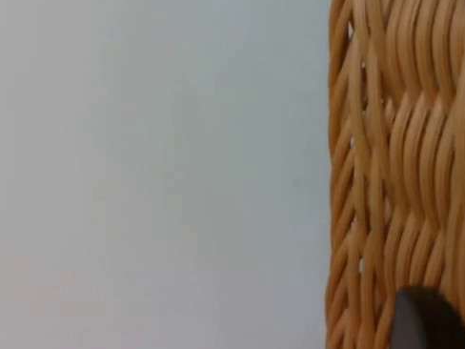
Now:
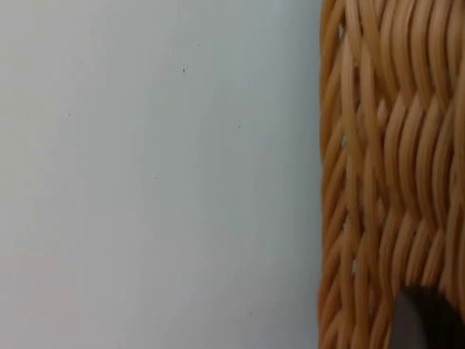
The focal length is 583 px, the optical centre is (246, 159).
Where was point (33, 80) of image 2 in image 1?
out of view
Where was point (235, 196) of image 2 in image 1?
[26, 212]
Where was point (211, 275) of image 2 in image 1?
out of view
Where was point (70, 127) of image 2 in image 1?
out of view
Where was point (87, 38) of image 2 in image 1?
out of view
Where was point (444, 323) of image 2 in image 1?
on the gripper
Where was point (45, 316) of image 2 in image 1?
out of view
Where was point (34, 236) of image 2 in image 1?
out of view
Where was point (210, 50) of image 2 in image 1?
out of view
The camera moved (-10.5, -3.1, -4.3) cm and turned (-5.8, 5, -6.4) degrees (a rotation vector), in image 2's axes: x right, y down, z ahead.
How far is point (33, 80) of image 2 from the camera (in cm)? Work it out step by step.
Same point in image 1: out of view, so can't triangulate
Depth: about 21.6 cm
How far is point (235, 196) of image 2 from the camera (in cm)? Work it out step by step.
Same point in image 1: (26, 212)
Lens distortion: small
Corrected for the turn = (26, 212) rotated by (5.8, -5, 6.4) degrees = (-35, 125)
Shift in x = -35 - 235 = -270 px
Pixels from centre = -35 - 246 = -281 px
Depth = (focal length * move right - pixels from centre * move ahead) / shift = (583 * (-10.5) - (-281) * (-4.3)) / (-270) = (-6121.5 - 1208.3) / (-270) = -7329.8 / (-270) = 27.1 cm
